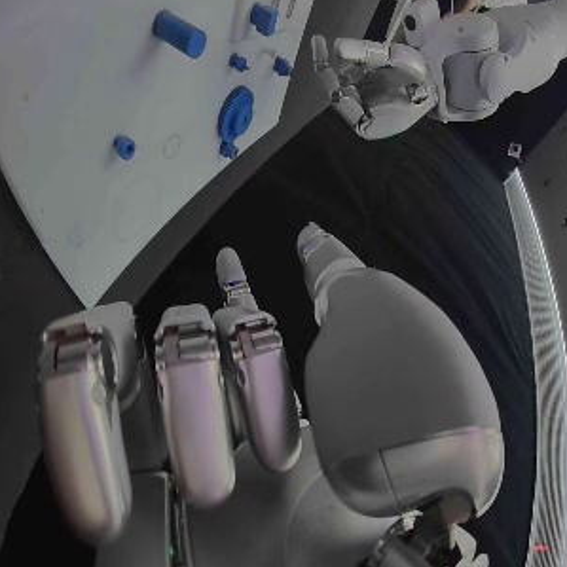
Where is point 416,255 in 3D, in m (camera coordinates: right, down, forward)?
(0.523, -0.090, 0.916)

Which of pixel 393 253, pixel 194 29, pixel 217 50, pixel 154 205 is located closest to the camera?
pixel 194 29

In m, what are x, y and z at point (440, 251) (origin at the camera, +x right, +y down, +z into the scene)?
(0.694, -0.115, 0.987)

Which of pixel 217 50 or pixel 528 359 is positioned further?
pixel 528 359

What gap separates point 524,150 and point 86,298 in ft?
11.351

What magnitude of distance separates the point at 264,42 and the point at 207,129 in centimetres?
11.1

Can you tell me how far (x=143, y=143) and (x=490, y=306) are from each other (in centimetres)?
135.1

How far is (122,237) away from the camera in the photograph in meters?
0.233

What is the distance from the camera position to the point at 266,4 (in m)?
0.204

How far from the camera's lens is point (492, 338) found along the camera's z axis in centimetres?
87.1

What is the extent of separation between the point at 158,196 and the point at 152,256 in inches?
3.32

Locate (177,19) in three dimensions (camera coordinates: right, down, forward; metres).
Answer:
(-0.072, -0.134, 0.123)

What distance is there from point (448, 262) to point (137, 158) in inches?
45.55

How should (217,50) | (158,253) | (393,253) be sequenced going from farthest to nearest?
(393,253) > (158,253) > (217,50)

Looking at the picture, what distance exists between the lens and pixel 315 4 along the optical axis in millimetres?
293

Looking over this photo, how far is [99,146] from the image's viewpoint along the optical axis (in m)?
0.143

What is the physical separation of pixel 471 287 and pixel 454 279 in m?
0.125

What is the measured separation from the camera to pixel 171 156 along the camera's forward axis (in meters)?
0.240

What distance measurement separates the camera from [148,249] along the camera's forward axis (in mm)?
296

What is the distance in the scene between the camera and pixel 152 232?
28.0 centimetres

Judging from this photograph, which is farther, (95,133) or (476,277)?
(476,277)

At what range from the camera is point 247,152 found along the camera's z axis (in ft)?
1.350

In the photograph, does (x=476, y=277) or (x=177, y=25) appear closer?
(x=177, y=25)
